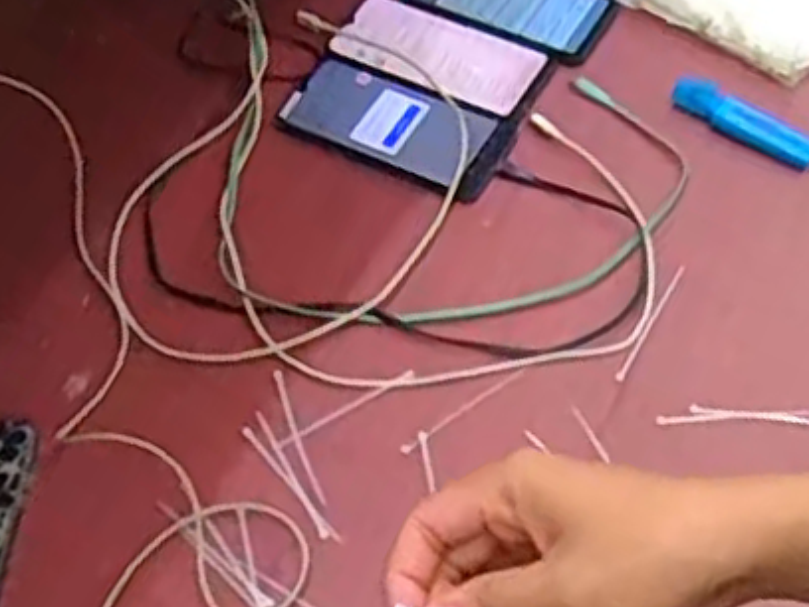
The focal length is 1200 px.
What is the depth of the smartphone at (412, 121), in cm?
86.8
